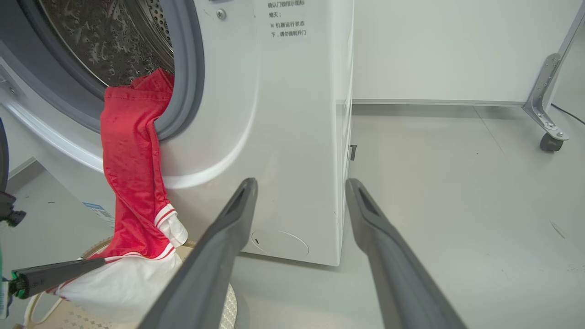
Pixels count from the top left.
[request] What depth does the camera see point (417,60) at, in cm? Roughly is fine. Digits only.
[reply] 63
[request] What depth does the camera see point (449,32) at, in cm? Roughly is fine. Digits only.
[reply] 57
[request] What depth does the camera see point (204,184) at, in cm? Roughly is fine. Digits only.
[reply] 32
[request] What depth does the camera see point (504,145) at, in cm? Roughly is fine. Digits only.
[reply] 63
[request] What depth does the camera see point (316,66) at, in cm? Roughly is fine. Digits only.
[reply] 18
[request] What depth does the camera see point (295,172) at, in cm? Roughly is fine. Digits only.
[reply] 27
